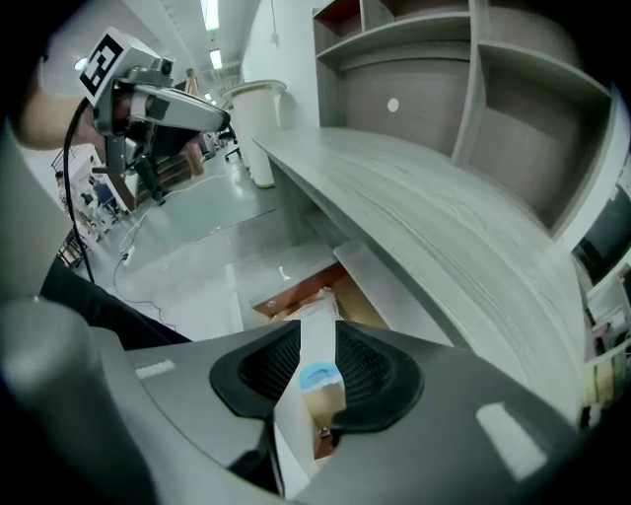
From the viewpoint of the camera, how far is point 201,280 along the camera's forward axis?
695 millimetres

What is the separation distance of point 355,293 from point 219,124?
0.873 ft

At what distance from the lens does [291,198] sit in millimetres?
746

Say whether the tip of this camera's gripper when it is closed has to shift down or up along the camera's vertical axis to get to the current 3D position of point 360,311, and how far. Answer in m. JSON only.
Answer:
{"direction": "down", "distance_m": 0.031}

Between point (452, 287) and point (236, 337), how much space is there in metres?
0.12

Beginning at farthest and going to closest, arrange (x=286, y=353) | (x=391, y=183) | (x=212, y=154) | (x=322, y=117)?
(x=212, y=154)
(x=322, y=117)
(x=391, y=183)
(x=286, y=353)

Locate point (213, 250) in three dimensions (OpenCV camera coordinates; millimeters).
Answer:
(-628, 4, 792)

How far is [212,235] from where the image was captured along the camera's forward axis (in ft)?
2.81

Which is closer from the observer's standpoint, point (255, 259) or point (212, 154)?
point (255, 259)

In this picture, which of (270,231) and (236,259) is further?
(270,231)

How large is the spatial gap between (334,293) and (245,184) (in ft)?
4.65

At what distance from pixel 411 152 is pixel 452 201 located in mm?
229

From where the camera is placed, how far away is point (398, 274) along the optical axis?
0.268 ft

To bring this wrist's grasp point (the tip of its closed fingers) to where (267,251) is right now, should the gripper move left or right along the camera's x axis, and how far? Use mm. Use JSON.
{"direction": "left", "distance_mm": 271}

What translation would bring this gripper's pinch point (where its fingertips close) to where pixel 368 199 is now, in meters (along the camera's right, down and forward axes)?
(0.053, -0.098, 0.019)

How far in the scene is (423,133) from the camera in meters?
0.33

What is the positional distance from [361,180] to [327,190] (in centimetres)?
4.7

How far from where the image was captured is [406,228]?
0.321 feet

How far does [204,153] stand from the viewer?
2453 mm

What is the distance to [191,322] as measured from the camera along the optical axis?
1.822 feet

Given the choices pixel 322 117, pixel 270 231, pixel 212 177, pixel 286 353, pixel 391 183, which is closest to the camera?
pixel 286 353

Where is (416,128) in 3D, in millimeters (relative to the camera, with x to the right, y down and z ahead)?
(312, -380, 336)

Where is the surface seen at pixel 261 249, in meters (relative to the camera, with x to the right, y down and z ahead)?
(-0.306, -0.002, 0.791)

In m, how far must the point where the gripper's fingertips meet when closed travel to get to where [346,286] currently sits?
0.12

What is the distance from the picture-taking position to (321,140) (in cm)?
34.2

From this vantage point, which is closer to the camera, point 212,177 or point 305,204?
point 305,204

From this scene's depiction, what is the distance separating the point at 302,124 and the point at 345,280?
124.4cm
